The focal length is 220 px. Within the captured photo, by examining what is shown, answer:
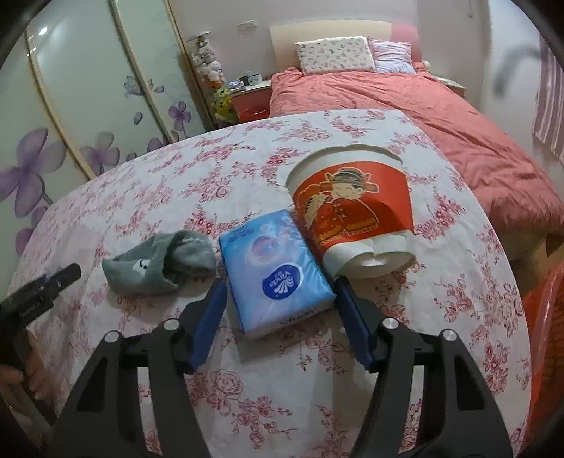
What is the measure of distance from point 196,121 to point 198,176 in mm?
2075

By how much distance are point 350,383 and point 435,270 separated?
8.8 cm

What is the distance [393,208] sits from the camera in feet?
0.353

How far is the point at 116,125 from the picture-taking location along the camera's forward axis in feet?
3.088

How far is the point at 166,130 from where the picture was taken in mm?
1420

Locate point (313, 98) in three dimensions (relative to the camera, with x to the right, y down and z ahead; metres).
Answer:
(0.184, -0.755, 1.065)

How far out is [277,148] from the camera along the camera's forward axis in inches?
9.55

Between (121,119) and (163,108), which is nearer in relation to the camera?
(121,119)

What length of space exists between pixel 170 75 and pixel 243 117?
2.705ft

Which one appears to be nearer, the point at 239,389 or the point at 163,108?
the point at 239,389

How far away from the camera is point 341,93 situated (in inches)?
42.46

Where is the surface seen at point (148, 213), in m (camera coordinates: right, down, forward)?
(-0.153, -0.019, 0.217)

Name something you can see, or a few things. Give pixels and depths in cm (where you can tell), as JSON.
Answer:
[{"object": "orange basket", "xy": [546, 335]}, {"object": "grey sock", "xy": [159, 262], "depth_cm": 12.8}, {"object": "pink cover", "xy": [423, 99], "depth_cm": 92.9}, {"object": "blue tissue pack", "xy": [275, 268], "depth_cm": 11.8}]

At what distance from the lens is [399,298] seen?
11.0 centimetres

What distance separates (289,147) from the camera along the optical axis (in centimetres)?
23.8

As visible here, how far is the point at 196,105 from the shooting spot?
1.859 m

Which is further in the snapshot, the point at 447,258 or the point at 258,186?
the point at 258,186

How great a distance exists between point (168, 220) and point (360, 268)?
184 millimetres
